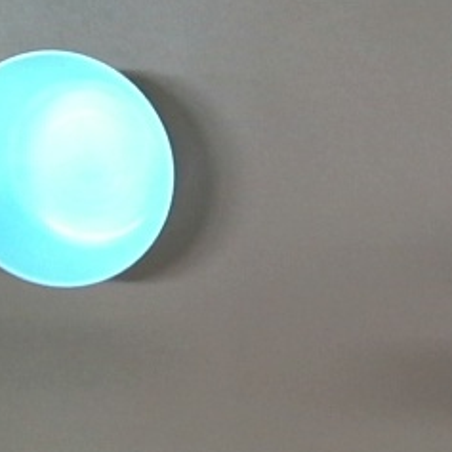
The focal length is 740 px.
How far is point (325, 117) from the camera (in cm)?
40.7
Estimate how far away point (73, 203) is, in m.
0.417
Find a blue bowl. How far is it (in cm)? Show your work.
Pixel: (58, 164)
Edge pixels: (58, 52), (58, 285)
Span in pixels = 285 - 52 = 233 px
Real span ≈ 12.1 cm
Depth = focal length · real span / span in pixels = 740 · 12.1 / 233 = 38.4 cm
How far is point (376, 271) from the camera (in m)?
0.421
